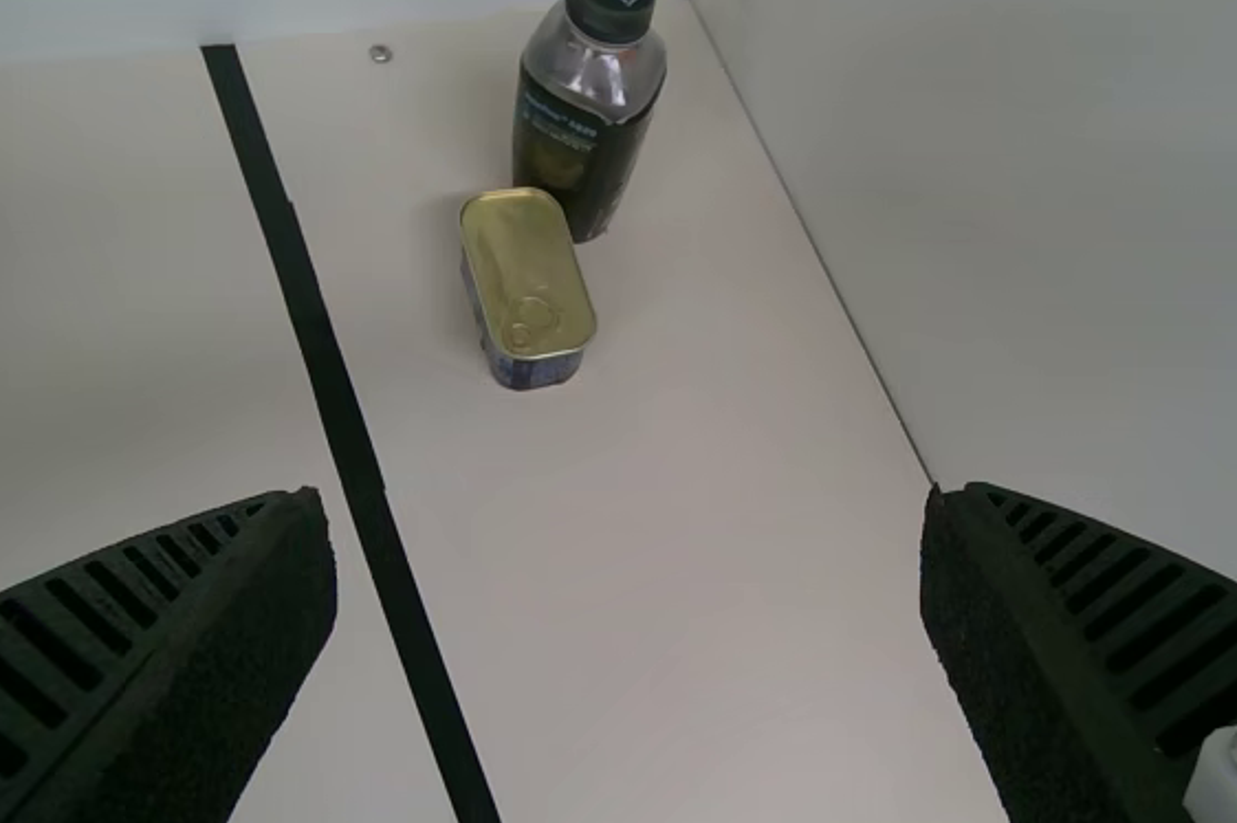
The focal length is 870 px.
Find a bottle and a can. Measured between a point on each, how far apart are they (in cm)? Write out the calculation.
Bottle: at (593, 60), depth ~ 39.9 cm
Can: at (524, 284), depth ~ 45.0 cm
Gap in the image plane ~ 10.3 cm
Depth gap = 45.0 - 39.9 = 5.1 cm
Total distance = sqrt(gap in the image plane**2 + depth gap**2) = sqrt(10.3**2 + 5.1**2) = 11.5 cm
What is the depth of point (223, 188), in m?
0.473
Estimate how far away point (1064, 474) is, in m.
0.446
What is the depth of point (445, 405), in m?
0.463
